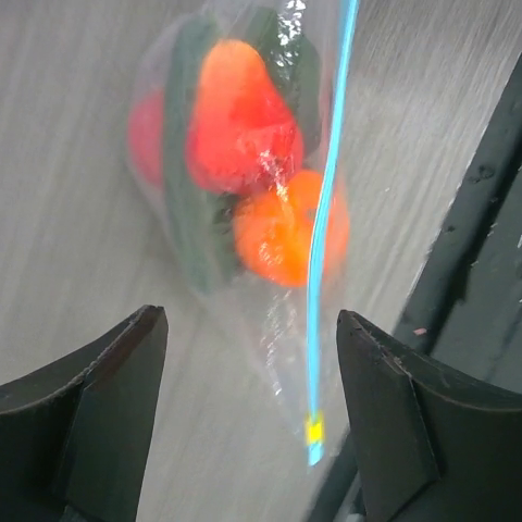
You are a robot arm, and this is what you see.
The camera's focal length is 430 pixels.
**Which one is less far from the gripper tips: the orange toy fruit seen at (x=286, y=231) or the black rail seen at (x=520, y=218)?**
orange toy fruit

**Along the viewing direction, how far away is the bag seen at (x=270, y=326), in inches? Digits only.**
15.0

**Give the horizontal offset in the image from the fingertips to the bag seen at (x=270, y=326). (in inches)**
right 0.5

